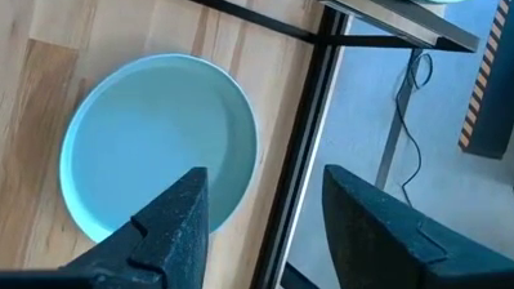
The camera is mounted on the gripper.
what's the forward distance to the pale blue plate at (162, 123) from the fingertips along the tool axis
0.260 meters
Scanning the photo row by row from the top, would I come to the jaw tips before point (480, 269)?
yes
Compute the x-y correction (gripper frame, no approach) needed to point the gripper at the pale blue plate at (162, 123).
left 0.072 meters, down 0.088 meters
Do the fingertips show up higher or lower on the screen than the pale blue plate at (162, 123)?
lower
